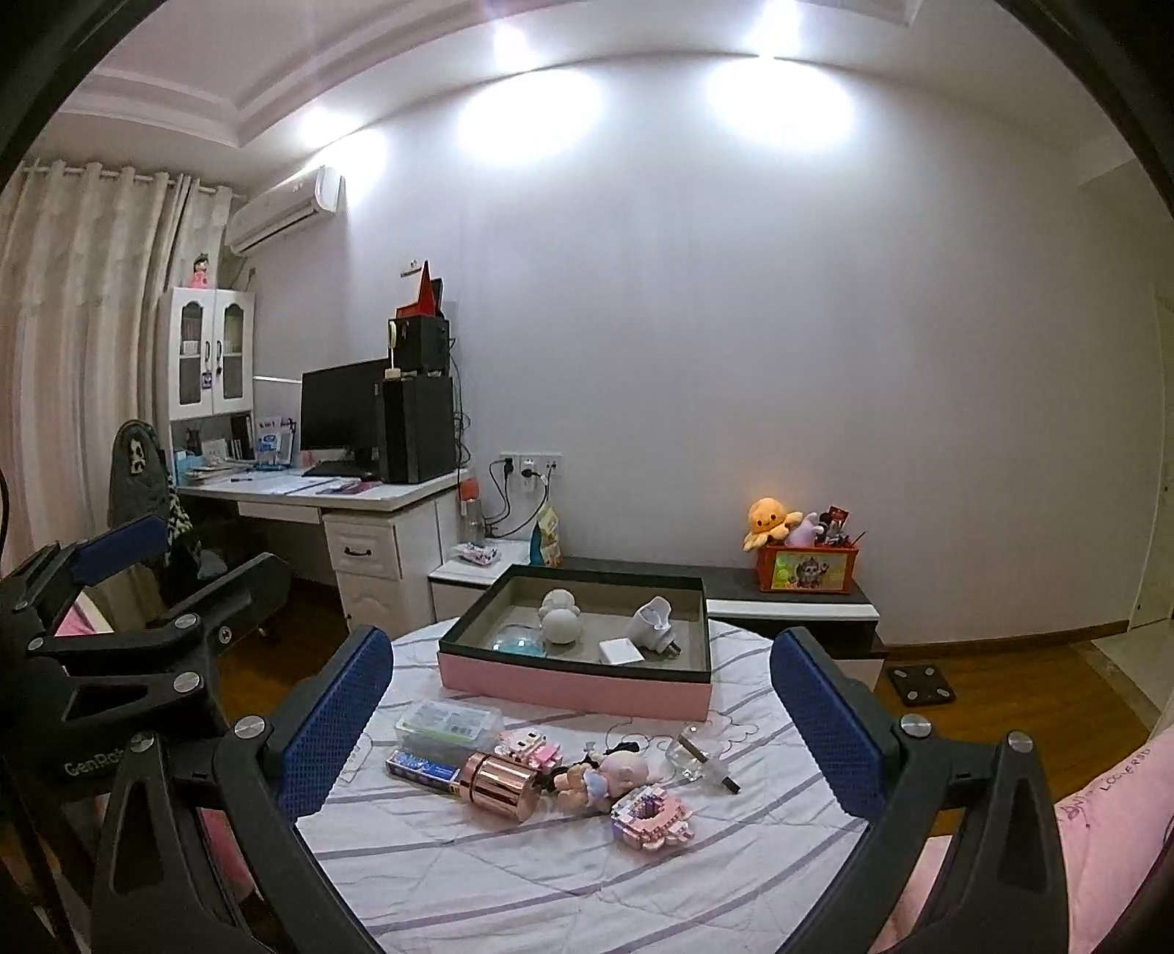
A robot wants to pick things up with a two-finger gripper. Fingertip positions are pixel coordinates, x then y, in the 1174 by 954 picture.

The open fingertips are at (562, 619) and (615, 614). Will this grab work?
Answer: No

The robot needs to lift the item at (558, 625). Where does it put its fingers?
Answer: [[532, 623], [586, 619]]

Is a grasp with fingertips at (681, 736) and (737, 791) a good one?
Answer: Yes

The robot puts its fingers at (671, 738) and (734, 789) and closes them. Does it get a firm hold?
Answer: Yes

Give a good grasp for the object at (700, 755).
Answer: [[663, 740], [737, 790]]

